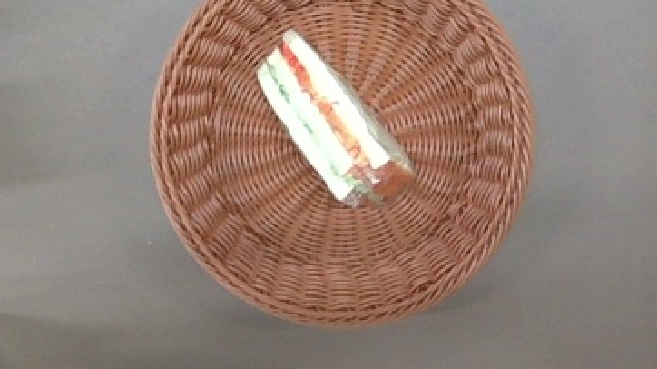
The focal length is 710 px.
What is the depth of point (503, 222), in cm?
55.7
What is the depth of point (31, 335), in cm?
64.2
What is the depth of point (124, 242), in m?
0.620
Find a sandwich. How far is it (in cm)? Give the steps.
Position in the image: (334, 122)
Opposite edges: (299, 148), (357, 99)
Span in pixels = sqrt((357 - 299)^2 + (148 - 99)^2) = 76 px
True span ≈ 5.3 cm
Distance from the camera = focal length * true span / span in pixels = 710 * 5.3 / 76 = 49.5 cm
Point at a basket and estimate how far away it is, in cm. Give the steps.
Position in the image: (213, 188)
Opposite edges: (207, 271), (478, 0)
Span in pixels = sqrt((478 - 207)^2 + (271 - 0)^2) = 383 px
True span ≈ 29.5 cm
Distance from the camera = focal length * true span / span in pixels = 710 * 29.5 / 383 = 54.7 cm
